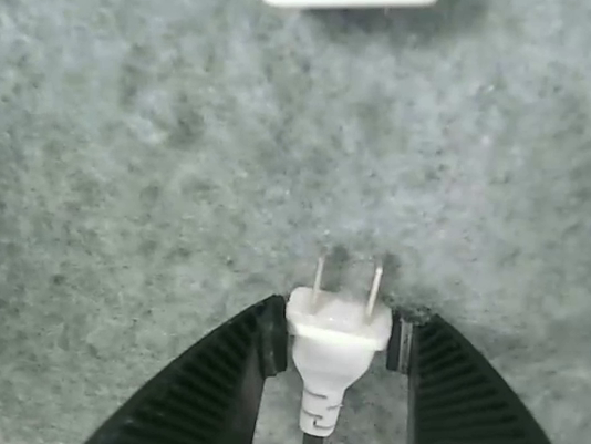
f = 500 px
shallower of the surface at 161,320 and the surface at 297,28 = the surface at 297,28
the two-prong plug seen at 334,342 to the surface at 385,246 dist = 1 inch
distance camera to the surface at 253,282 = 5 inches
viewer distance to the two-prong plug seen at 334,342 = 5 inches
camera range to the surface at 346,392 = 6 inches
